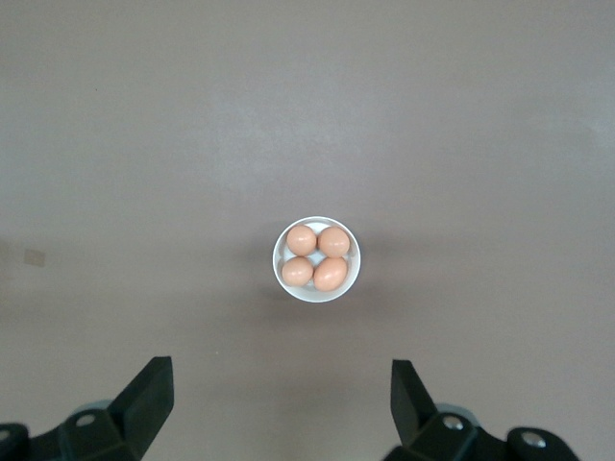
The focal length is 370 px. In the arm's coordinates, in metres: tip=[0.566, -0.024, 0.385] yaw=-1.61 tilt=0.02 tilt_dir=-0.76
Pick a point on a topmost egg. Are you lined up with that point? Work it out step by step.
Topmost egg: pixel (302, 237)
Spot straight below the gripper: (296, 250)
Offset right in the image: about 0.008 m
Offset up in the image: about 0.018 m
Image right, in the arm's axes = (cos(yaw), sin(yaw)) = (cos(-1.61), sin(-1.61)) = (-0.039, -0.999)
Image up, in the arm's axes = (-sin(yaw), cos(yaw)) = (0.999, -0.039)
Move = offset right * image right + offset up * image up = 0.008 * (-0.039, -0.999) + 0.018 * (0.999, -0.039) = (0.018, -0.009) m
New position = tip + move = (0.566, -0.024) + (0.018, -0.009) = (0.584, -0.033) m
Length of the move = sqrt(0.018^2 + (-0.009)^2) = 0.02012 m
Lined up (within 0.02 m)? 0.02012 >= 0.02, so no
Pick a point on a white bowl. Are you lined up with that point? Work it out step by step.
White bowl: pixel (308, 293)
Spot straight below the gripper: (296, 250)
Offset right in the image: about 0.015 m
Offset up in the image: about -0.062 m
Image right, in the arm's axes = (cos(yaw), sin(yaw)) = (cos(-1.61), sin(-1.61)) = (-0.039, -0.999)
Image up, in the arm's axes = (-sin(yaw), cos(yaw)) = (0.999, -0.039)
Move = offset right * image right + offset up * image up = 0.015 * (-0.039, -0.999) + (-0.062) * (0.999, -0.039) = (-0.063, -0.013) m
New position = tip + move = (0.566, -0.024) + (-0.063, -0.013) = (0.503, -0.037) m
Length of the move = sqrt((-0.063)^2 + (-0.013)^2) = 0.064 m
Lined up (within 0.02 m)? 0.064 >= 0.02, so no
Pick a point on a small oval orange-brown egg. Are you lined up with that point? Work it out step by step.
Small oval orange-brown egg: pixel (330, 274)
Spot straight below the gripper: (296, 250)
Offset right in the image: about 0.045 m
Offset up in the image: about -0.033 m
Image right, in the arm's axes = (cos(yaw), sin(yaw)) = (cos(-1.61), sin(-1.61)) = (-0.039, -0.999)
Image up, in the arm's axes = (-sin(yaw), cos(yaw)) = (0.999, -0.039)
Move = offset right * image right + offset up * image up = 0.045 * (-0.039, -0.999) + (-0.033) * (0.999, -0.039) = (-0.035, -0.044) m
New position = tip + move = (0.566, -0.024) + (-0.035, -0.044) = (0.531, -0.068) m
Length of the move = sqrt((-0.035)^2 + (-0.044)^2) = 0.056 m
Lined up (within 0.02 m)? 0.056 >= 0.02, so no
